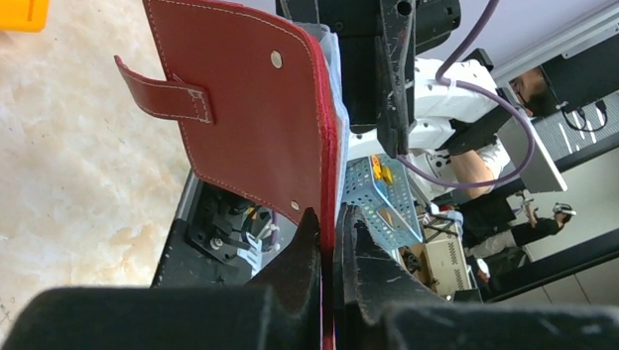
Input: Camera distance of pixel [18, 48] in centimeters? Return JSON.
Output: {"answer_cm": 39.0}
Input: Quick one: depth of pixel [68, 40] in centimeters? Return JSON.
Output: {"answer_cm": 44.6}
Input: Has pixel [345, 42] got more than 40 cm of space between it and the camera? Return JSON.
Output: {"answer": false}
